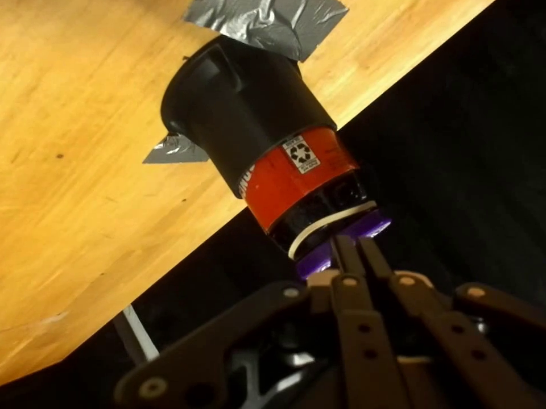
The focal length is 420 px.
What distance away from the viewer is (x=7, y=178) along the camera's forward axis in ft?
0.804

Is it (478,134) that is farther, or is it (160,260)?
(478,134)

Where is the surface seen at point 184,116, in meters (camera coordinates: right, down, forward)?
(-0.057, -0.056, 0.269)

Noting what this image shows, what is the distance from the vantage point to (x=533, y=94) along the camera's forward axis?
2.321 feet

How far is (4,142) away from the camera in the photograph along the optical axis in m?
0.219

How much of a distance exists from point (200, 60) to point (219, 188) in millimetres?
225

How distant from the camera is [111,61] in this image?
21.4cm

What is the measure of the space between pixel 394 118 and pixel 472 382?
2.600 feet

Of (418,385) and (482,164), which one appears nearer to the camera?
(418,385)

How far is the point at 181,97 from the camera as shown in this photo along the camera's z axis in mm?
258

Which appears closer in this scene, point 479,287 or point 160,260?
point 479,287

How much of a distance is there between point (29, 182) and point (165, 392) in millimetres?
222

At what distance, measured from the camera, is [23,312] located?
435mm

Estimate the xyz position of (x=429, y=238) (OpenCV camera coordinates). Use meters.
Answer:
(0.302, 0.067, 0.802)

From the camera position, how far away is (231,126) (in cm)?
24.9

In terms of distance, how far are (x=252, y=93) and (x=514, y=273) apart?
0.690 metres

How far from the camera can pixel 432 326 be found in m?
0.099
